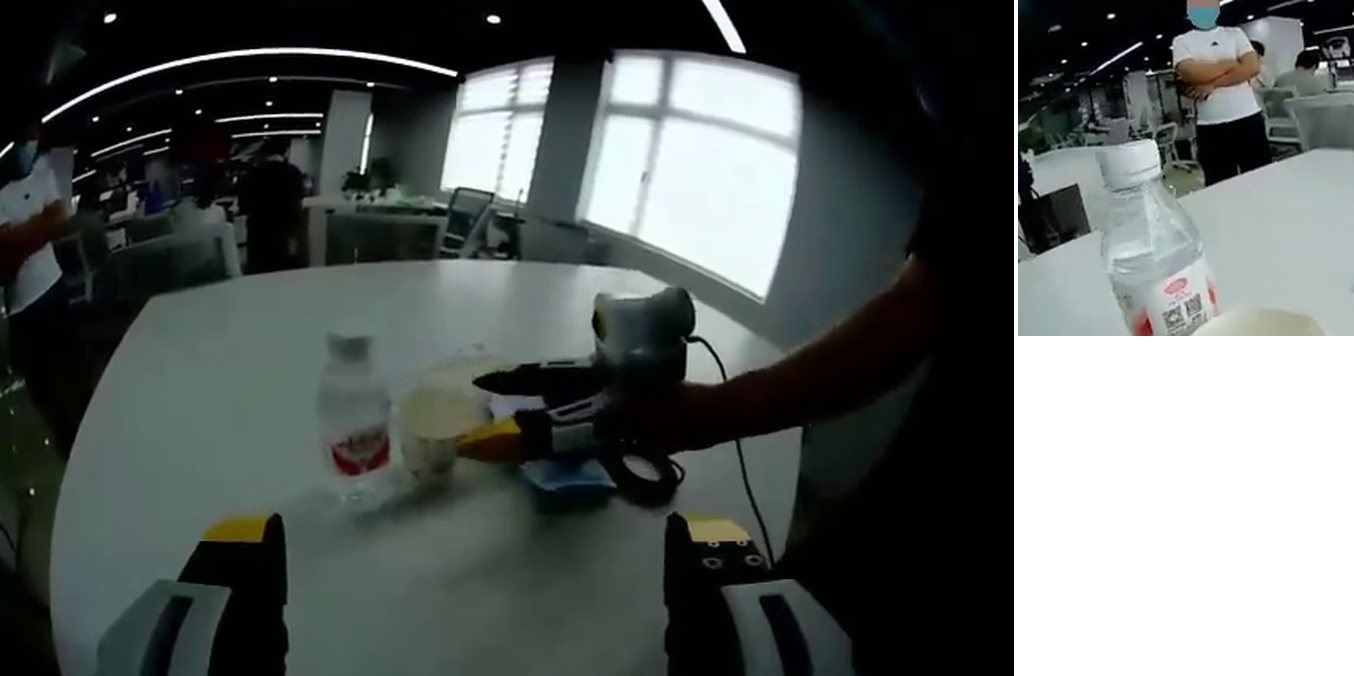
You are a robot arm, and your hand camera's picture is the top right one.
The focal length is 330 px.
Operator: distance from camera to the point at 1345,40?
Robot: 312.9 cm or so.
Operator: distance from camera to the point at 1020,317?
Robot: 35.3 cm or so.
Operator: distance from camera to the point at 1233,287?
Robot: 34.2 cm or so.
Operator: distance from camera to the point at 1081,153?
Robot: 243.3 cm or so.
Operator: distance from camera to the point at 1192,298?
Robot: 17.9 cm or so.
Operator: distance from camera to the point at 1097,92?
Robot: 565.1 cm or so.
